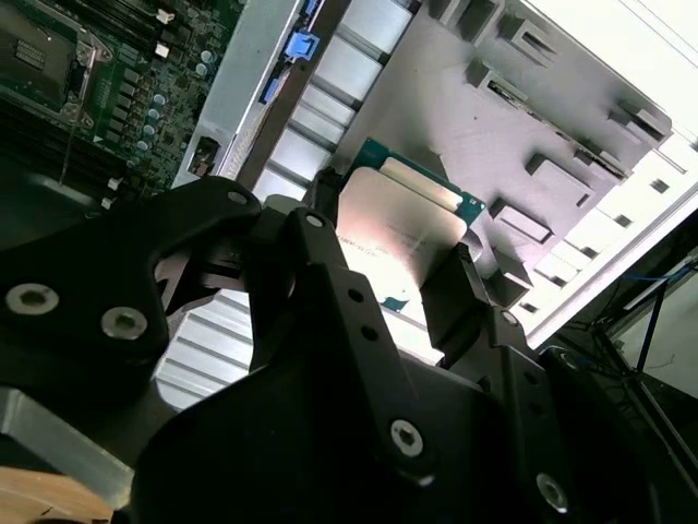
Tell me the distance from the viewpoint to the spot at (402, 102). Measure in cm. 33.0 cm, roughly.
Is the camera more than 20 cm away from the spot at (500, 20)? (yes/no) Yes
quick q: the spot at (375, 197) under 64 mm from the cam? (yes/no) No
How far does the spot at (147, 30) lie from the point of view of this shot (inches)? Around 11.5 in.
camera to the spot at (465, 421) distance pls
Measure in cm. About 8.0 cm from the camera.
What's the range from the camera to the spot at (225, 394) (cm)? It's about 6.6 cm away.
